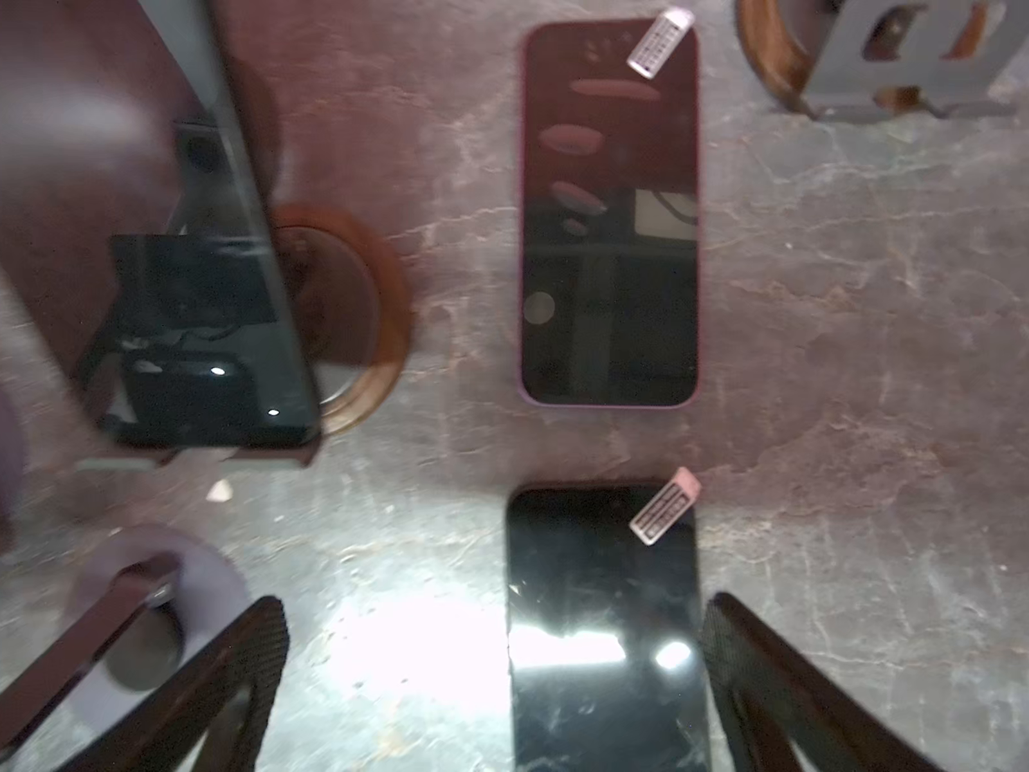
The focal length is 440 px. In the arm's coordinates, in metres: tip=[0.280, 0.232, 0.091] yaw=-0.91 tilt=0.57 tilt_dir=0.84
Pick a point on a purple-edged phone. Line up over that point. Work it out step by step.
Purple-edged phone: at (609, 127)
Spot straight below the gripper: (504, 534)
Offset right in the image ~ 0.043 m
Offset up in the image ~ 0.149 m
Image right, in the arm's axes = (cos(yaw), sin(yaw)) = (cos(-0.91), sin(-0.91)) = (0.614, -0.790)
Image up, in the arm's axes = (-sin(yaw), cos(yaw)) = (0.790, 0.614)
Move = offset right * image right + offset up * image up = 0.043 * (0.614, -0.790) + 0.149 * (0.790, 0.614) = (0.144, 0.058) m
Goal = tip + move = (0.280, 0.232) + (0.144, 0.058) = (0.424, 0.290) m
Distance to move = sqrt(0.144**2 + 0.058**2) = 0.155 m
Lined up already (within 0.02 m)? 0.155 >= 0.02, so no
